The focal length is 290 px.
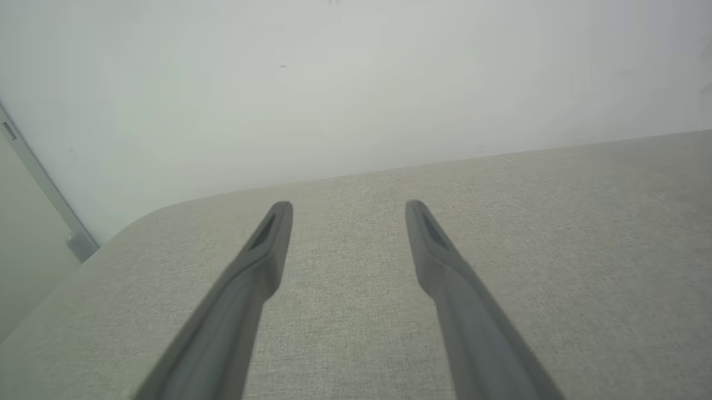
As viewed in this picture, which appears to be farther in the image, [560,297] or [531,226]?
[531,226]

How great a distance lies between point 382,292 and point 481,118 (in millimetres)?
469

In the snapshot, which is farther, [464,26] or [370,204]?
[464,26]

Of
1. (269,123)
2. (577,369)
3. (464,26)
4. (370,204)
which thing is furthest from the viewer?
(269,123)

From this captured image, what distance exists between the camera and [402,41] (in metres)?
0.494

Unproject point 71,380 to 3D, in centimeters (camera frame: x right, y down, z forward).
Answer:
(-22.4, 14.3, 21.8)

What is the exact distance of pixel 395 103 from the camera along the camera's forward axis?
551mm

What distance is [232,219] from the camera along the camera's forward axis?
387 mm

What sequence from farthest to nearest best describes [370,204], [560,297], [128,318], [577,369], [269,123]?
[269,123] > [370,204] > [128,318] > [560,297] > [577,369]

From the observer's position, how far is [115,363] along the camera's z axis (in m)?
0.224

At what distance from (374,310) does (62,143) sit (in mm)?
775

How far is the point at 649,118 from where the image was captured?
55.7 centimetres

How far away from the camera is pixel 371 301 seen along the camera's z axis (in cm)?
23.3

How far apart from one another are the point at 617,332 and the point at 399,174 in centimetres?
29.4

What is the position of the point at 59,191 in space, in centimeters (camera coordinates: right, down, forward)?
(-70.7, -1.9, 66.0)

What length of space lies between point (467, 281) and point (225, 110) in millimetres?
600

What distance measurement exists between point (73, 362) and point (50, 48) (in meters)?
0.598

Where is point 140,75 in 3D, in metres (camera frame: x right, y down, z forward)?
(-0.407, -0.236, 0.525)

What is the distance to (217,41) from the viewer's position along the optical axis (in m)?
0.495

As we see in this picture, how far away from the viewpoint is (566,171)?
34.9 centimetres

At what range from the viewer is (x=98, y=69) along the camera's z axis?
51.8cm

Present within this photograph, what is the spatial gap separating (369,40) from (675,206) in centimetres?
47.4

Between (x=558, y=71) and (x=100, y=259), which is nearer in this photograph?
(x=100, y=259)
